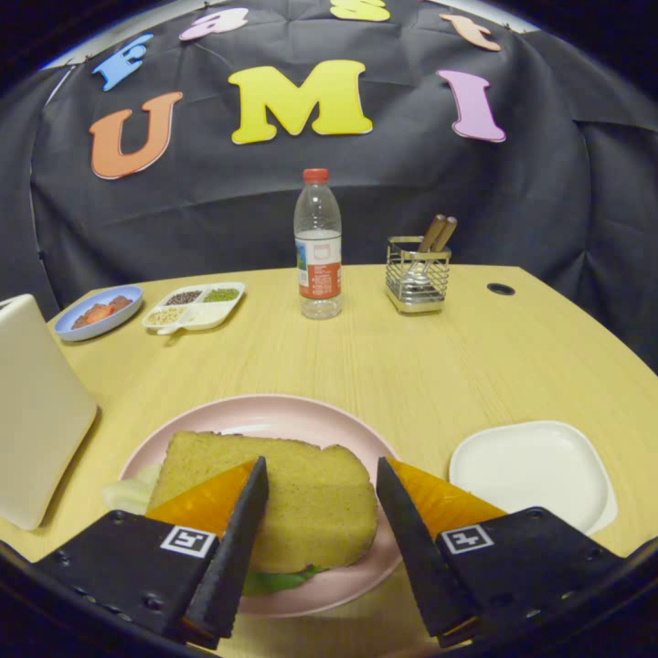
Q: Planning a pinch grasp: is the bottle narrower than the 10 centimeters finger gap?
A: Yes
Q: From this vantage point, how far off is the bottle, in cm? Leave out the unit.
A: 34.4
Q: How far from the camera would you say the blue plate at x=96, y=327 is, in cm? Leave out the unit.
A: 38.2
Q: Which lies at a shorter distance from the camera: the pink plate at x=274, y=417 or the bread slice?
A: bread slice
